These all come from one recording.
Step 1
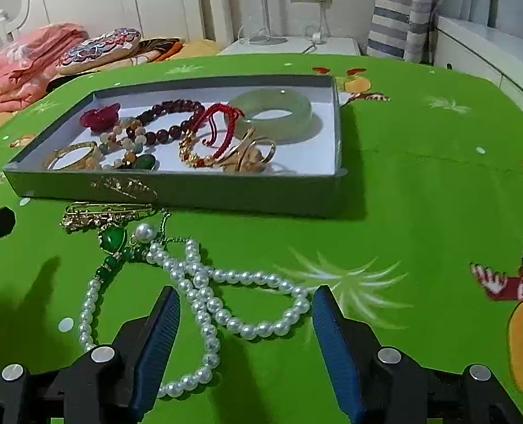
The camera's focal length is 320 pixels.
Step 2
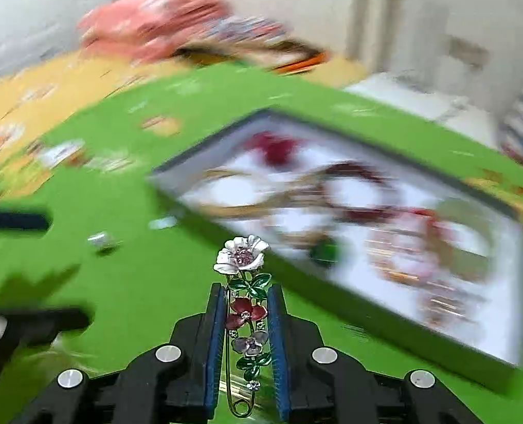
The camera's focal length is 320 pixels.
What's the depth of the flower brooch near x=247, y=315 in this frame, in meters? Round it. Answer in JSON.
{"estimate_m": 0.11}

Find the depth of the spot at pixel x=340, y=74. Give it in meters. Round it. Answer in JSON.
{"estimate_m": 1.08}

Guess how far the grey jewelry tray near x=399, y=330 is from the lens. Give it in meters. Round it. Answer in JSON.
{"estimate_m": 0.16}

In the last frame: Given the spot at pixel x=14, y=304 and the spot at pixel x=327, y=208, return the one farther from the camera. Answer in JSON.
{"estimate": "spot at pixel x=327, y=208"}

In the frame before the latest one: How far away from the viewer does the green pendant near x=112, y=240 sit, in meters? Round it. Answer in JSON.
{"estimate_m": 0.19}

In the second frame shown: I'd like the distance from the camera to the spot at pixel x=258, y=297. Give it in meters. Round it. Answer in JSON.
{"estimate_m": 0.11}

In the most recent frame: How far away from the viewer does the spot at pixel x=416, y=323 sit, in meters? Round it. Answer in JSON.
{"estimate_m": 0.15}

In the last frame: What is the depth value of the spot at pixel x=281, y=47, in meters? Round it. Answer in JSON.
{"estimate_m": 1.09}

